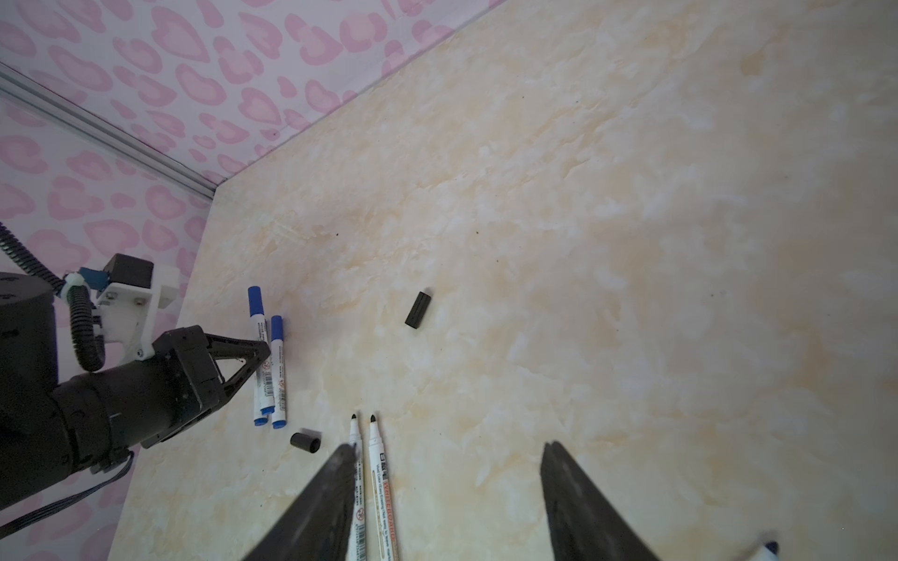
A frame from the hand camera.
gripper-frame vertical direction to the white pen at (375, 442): Down.
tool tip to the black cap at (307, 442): 29.7 cm.
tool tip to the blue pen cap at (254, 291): 41.0 cm.
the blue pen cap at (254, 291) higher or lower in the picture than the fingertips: Higher.
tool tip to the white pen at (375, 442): 22.5 cm.
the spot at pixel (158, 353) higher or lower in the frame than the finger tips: Higher.
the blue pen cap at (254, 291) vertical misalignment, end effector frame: 10.9 cm down.
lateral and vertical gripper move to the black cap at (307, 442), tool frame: 14.3 cm left / 20.2 cm down.
